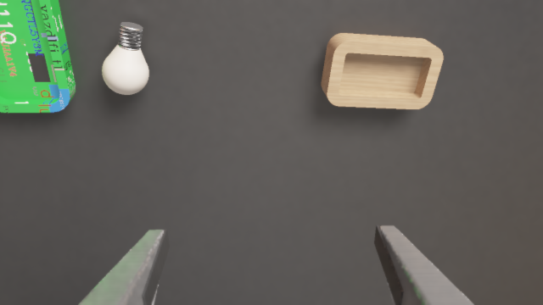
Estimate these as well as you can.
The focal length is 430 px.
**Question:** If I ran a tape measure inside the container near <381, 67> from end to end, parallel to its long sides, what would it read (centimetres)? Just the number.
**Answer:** 6.2

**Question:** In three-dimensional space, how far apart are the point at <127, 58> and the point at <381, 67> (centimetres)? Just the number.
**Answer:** 17.2

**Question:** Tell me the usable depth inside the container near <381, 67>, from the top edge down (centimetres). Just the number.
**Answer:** 1.1

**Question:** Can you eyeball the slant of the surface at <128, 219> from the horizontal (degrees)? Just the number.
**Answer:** 0

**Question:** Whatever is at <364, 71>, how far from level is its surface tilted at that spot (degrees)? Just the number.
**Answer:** 0

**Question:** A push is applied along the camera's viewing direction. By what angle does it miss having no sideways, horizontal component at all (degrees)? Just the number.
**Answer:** 31

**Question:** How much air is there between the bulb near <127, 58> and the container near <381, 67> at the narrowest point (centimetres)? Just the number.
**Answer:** 12.1

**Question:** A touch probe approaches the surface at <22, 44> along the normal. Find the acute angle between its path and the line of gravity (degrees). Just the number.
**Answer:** 0

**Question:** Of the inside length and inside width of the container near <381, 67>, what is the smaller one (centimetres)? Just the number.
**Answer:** 3.1

